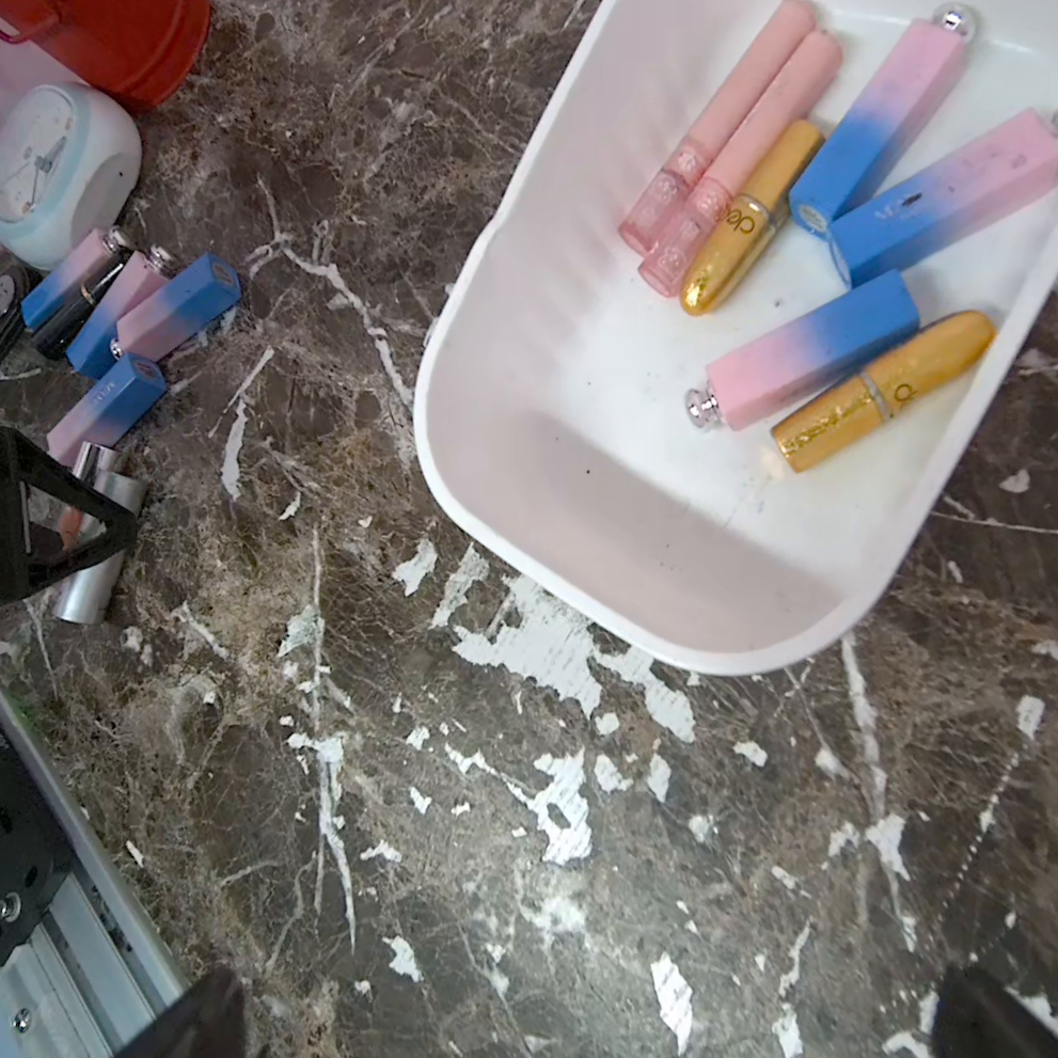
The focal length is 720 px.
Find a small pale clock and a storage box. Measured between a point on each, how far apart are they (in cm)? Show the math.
Small pale clock: pixel (65, 155), depth ≈ 41.5 cm
Storage box: pixel (727, 561), depth ≈ 26.1 cm
Offset in the image plane ≈ 41.2 cm
Depth offset = 41.5 - 26.1 = 15.4 cm
Distance = √(offset in the image plane² + depth offset²) = √(41.2² + 15.4²) = 44.0 cm
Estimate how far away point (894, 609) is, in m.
0.240
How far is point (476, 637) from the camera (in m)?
0.298
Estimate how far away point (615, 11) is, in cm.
24.3
